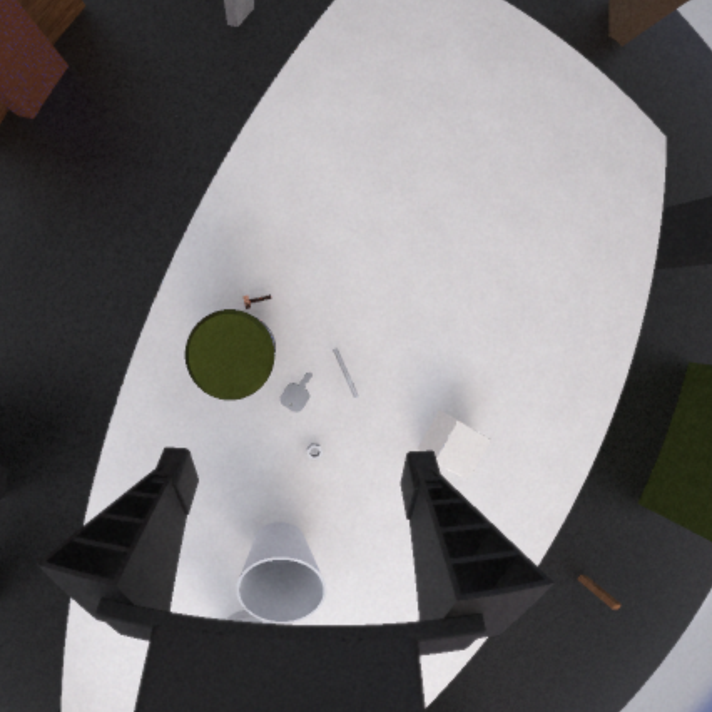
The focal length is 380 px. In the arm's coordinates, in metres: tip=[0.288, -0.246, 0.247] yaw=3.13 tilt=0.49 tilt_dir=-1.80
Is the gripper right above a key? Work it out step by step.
Key: at (296, 395)
Spot straight below the gripper: (285, 376)
Offset right in the image ~ 0.012 m
Offset up in the image ~ -0.020 m
Image right, in the arm's axes = (cos(yaw), sin(yaw)) = (cos(3.13), sin(3.13)) = (-1.000, 0.012)
Image up, in the arm's axes = (-sin(yaw), cos(yaw)) = (-0.012, -1.000)
Move = offset right * image right + offset up * image up = 0.012 * (-1.000, 0.012) + (-0.020) * (-0.012, -1.000) = (-0.012, 0.020) m
Goal = tip + move = (0.288, -0.246) + (-0.012, 0.020) = (0.276, -0.226) m
Distance to move = sqrt((-0.012)**2 + 0.020**2) = 0.023 m
Lined up (within 0.02 m)? 0.023 >= 0.02, so no
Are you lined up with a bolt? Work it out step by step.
Bolt: at (251, 301)
Spot straight below the gripper: (285, 376)
Offset right in the image ~ -0.035 m
Offset up in the image ~ 0.081 m
Image right, in the arm's axes = (cos(yaw), sin(yaw)) = (cos(3.13), sin(3.13)) = (-1.000, 0.012)
Image up, in the arm's axes = (-sin(yaw), cos(yaw)) = (-0.012, -1.000)
Move = offset right * image right + offset up * image up = -0.035 * (-1.000, 0.012) + 0.081 * (-0.012, -1.000) = (0.034, -0.081) m
Goal = tip + move = (0.288, -0.246) + (0.034, -0.081) = (0.322, -0.327) m
Distance to move = sqrt(0.034**2 + (-0.081)**2) = 0.088 m
Lined up (within 0.02 m)? 0.088 >= 0.02, so no
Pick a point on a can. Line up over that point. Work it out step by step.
Can: at (229, 355)
Spot straight below the gripper: (285, 376)
Offset right in the image ~ -0.045 m
Offset up in the image ~ 0.031 m
Image right, in the arm's axes = (cos(yaw), sin(yaw)) = (cos(3.13), sin(3.13)) = (-1.000, 0.012)
Image up, in the arm's axes = (-sin(yaw), cos(yaw)) = (-0.012, -1.000)
Move = offset right * image right + offset up * image up = -0.045 * (-1.000, 0.012) + 0.031 * (-0.012, -1.000) = (0.045, -0.032) m
Goal = tip + move = (0.288, -0.246) + (0.045, -0.032) = (0.333, -0.278) m
Distance to move = sqrt(0.045**2 + (-0.032)**2) = 0.055 m
Already lined up (within 0.02 m)? 0.055 >= 0.02, so no
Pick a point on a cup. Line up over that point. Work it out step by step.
Cup: at (281, 579)
Spot straight below the gripper: (285, 376)
Offset right in the image ~ -0.010 m
Offset up in the image ~ -0.239 m
Image right, in the arm's axes = (cos(yaw), sin(yaw)) = (cos(3.13), sin(3.13)) = (-1.000, 0.012)
Image up, in the arm's axes = (-sin(yaw), cos(yaw)) = (-0.012, -1.000)
Move = offset right * image right + offset up * image up = -0.010 * (-1.000, 0.012) + (-0.239) * (-0.012, -1.000) = (0.013, 0.239) m
Goal = tip + move = (0.288, -0.246) + (0.013, 0.239) = (0.301, -0.007) m
Distance to move = sqrt(0.013**2 + 0.239**2) = 0.239 m
Already lined up (within 0.02 m)? 0.239 >= 0.02, so no
